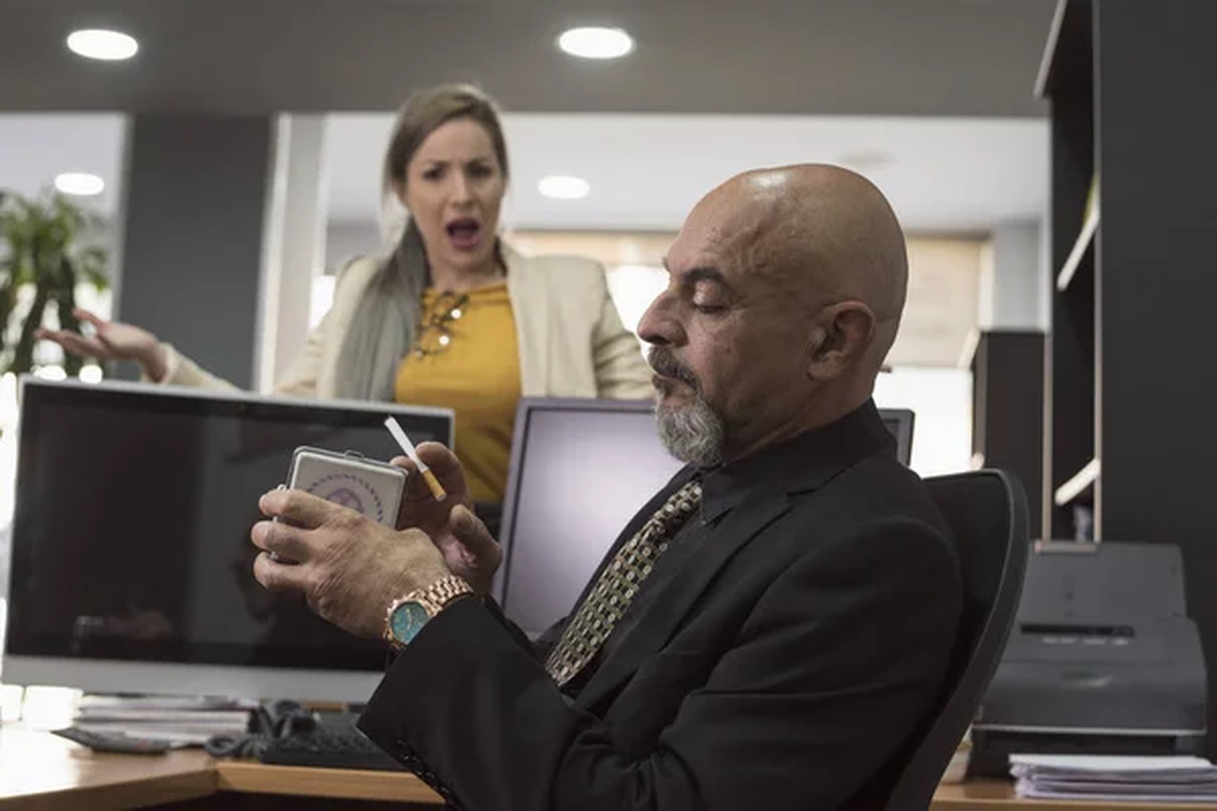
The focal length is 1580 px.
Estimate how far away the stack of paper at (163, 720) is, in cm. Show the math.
Opposite edges: (72, 719), (248, 723)
Real size ≈ 21.5 cm
Apparent size = sqrt((248 - 72)^2 + (723 - 719)^2) = 176 px
Distance from the camera = focal length * real size / apparent size = 1580 * 21.5 / 176 = 193.0 cm
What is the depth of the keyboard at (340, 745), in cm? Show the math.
Opposite edges: (260, 761), (403, 768)
Real size ≈ 15.5 cm
Apparent size = sqrt((403 - 260)^2 + (768 - 761)^2) = 143 px
Distance from the camera = focal length * real size / apparent size = 1580 * 15.5 / 143 = 171.3 cm
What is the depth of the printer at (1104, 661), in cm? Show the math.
Opposite edges: (979, 709), (1208, 707)
Real size ≈ 27.4 cm
Apparent size = sqrt((1208 - 979)^2 + (709 - 707)^2) = 229 px
Distance from the camera = focal length * real size / apparent size = 1580 * 27.4 / 229 = 189.0 cm
